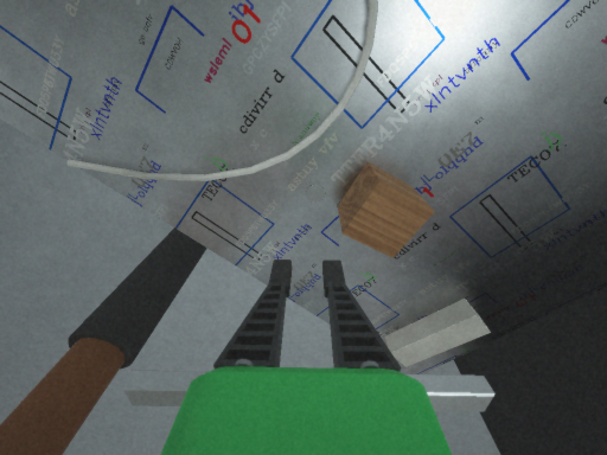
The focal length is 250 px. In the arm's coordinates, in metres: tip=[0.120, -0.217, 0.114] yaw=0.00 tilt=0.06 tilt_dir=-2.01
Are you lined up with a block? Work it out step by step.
Block: at (436, 333)
Spot straight below the gripper: (310, 186)
Gap right in the image ≈ 0.153 m
Gap up in the image ≈ -0.173 m
Image right, in the arm's axes = (cos(yaw), sin(yaw)) = (cos(0.00), sin(0.00)) = (1.000, 0.000)
Image up, in the arm's axes = (-sin(yaw), cos(yaw)) = (0.000, 1.000)
Move = gap right * image right + gap up * image up = 0.153 * (1.000, 0.000) + (-0.173) * (0.000, 1.000) = (0.153, -0.173) m
Target = tip + move = (0.120, -0.217) + (0.153, -0.173) = (0.273, -0.390) m
Distance to move = sqrt(0.153^2 + (-0.173)^2) = 0.231 m
Lined up (within 0.02 m)? 0.231 >= 0.02, so no
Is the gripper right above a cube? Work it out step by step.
Cube: at (382, 211)
Spot straight below the gripper: (310, 186)
Gap right in the image ≈ 0.055 m
Gap up in the image ≈ -0.001 m
Image right, in the arm's axes = (cos(yaw), sin(yaw)) = (cos(0.00), sin(0.00)) = (1.000, 0.000)
Image up, in the arm's axes = (-sin(yaw), cos(yaw)) = (0.000, 1.000)
Move = gap right * image right + gap up * image up = 0.055 * (1.000, 0.000) + (-0.001) * (0.000, 1.000) = (0.055, -0.001) m
Target = tip + move = (0.120, -0.217) + (0.055, -0.001) = (0.175, -0.218) m
Distance to move = sqrt(0.055^2 + (-0.001)^2) = 0.055 m
Lined up (within 0.02 m)? 0.055 >= 0.02, so no
